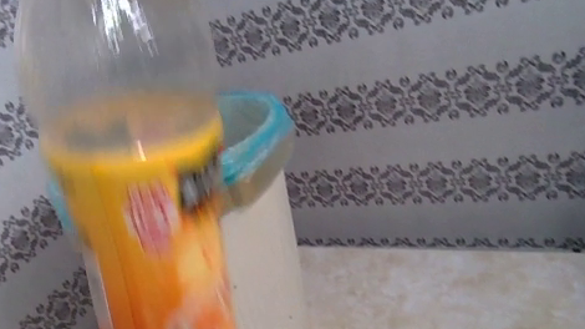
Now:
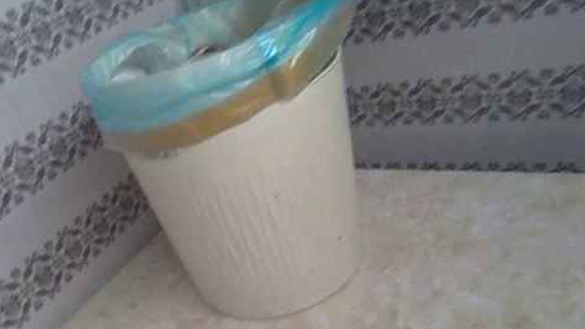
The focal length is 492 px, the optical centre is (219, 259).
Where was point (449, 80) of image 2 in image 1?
[377, 168]
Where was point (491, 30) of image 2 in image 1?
[407, 129]
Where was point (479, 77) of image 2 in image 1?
[402, 167]
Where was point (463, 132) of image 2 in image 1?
[393, 212]
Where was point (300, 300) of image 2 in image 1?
out of view
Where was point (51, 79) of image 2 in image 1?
[13, 178]
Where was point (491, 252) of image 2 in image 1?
[422, 327]
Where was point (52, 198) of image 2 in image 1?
[15, 289]
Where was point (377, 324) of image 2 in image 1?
out of view
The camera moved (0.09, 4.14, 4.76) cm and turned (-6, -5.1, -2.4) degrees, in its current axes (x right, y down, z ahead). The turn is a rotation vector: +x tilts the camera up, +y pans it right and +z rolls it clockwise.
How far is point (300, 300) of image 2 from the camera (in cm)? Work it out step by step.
In image 1: out of view, so can't triangulate
Estimated depth ≈ 55.8 cm
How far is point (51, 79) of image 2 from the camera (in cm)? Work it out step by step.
In image 1: (13, 178)
Lens distortion: small
Corrected for the turn = (13, 178) rotated by (6, 5.1, 2.4) degrees = (63, 120)
Parallax in y = 120 − 79 = 41 px
Pixels from centre = 120 − 259 = -139 px
Depth = (focal length × move down − pixels from centre × move ahead) / parallax = (492 × 4.14 − (-139) × 4.76) / 41 = (2036.88 − (-661.64)) / 41 = 2698.52 / 41 = 65.8 cm
